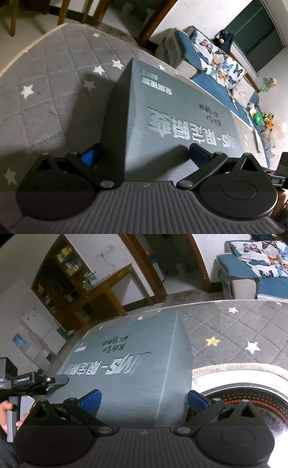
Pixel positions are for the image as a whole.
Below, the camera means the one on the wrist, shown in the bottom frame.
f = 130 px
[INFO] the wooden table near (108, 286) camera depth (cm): 121
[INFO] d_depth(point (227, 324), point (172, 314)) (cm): 4
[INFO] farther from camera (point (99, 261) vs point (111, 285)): point (99, 261)
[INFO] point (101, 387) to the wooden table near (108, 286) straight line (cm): 136
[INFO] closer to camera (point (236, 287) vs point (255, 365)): point (255, 365)
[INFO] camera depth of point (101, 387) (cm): 14
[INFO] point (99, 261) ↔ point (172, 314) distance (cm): 219
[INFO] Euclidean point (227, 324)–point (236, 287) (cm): 78
